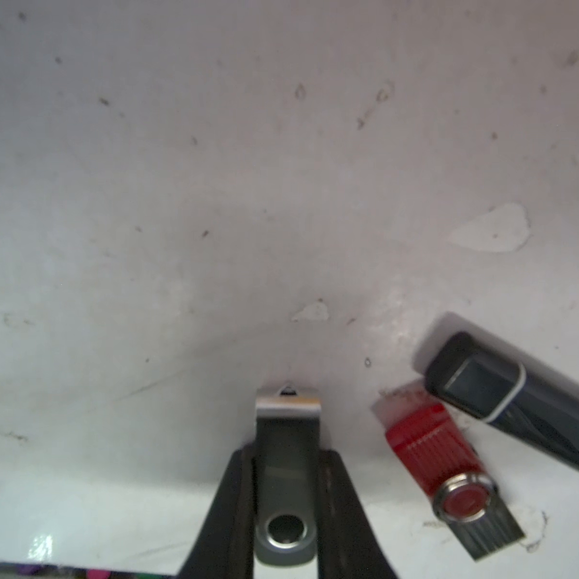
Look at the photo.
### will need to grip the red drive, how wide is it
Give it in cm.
1.7 cm

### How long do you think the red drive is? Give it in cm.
3.5 cm

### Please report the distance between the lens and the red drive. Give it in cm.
8.7 cm

